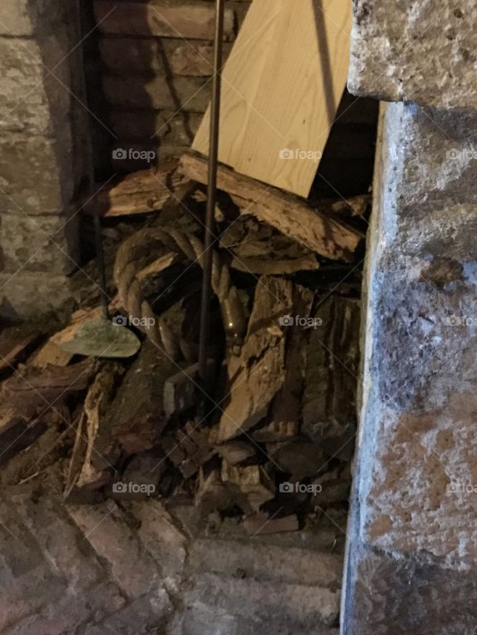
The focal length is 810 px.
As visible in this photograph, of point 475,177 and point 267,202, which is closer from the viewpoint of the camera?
point 475,177

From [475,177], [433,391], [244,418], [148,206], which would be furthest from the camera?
[148,206]

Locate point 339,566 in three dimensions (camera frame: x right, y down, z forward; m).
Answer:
(0.32, 0.79, 2.59)

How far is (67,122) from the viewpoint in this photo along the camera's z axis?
2786 mm

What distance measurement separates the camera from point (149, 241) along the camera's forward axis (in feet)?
9.21

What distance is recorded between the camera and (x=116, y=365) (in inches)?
113

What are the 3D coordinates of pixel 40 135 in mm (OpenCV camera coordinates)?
(-655, -605, 2690)

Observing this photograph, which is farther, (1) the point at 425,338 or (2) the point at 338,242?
(2) the point at 338,242

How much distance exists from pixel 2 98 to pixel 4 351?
936 mm

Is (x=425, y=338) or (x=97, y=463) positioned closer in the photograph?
(x=425, y=338)

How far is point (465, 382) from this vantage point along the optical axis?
122 centimetres

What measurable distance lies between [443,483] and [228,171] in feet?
5.66

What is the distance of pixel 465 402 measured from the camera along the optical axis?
125 cm

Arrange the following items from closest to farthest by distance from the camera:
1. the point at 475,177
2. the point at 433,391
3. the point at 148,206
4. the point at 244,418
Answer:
1. the point at 475,177
2. the point at 433,391
3. the point at 244,418
4. the point at 148,206

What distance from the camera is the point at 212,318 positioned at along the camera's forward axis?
2.79 metres

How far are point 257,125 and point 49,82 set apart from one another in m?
0.70

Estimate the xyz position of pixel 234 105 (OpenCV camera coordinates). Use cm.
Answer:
(-1, -74, 279)

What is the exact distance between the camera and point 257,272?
2.72m

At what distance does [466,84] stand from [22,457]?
7.56 ft

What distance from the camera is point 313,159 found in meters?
2.76

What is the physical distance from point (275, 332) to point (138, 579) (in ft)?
2.88

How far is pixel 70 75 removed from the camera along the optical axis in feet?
8.97

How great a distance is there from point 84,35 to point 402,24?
216cm
